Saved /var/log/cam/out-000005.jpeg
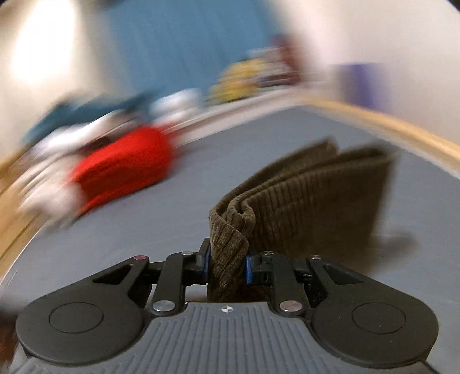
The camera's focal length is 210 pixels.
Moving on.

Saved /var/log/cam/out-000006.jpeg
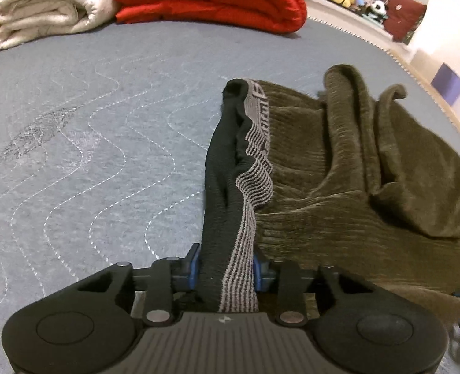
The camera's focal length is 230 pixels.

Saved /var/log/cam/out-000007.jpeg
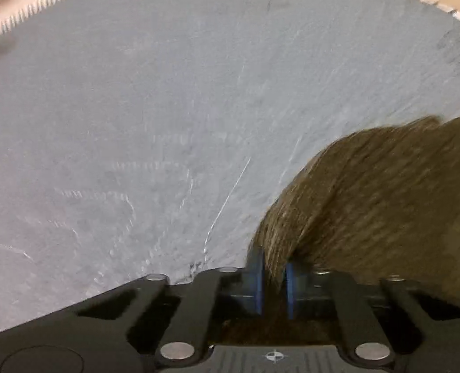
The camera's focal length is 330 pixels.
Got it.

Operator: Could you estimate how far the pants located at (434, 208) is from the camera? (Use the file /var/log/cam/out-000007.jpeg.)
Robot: 0.15 m.
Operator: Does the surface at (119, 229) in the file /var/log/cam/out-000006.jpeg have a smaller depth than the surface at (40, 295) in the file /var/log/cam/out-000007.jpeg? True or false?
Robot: True.
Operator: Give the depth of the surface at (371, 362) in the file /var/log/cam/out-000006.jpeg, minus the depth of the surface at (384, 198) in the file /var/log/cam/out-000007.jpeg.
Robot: -0.11 m.
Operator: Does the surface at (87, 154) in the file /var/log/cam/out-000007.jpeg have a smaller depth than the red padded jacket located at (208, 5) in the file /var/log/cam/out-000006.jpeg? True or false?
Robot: True.
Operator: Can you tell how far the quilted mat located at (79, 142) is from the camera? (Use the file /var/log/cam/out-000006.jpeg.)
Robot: 0.22 m.
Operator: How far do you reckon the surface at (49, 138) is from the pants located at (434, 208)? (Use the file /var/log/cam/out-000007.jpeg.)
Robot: 0.36 m.
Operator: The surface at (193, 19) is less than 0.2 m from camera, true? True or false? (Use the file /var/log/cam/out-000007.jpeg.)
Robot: False.
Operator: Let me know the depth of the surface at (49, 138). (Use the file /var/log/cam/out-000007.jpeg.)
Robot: 0.33 m.
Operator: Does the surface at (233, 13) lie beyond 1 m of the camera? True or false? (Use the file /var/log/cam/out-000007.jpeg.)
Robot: False.
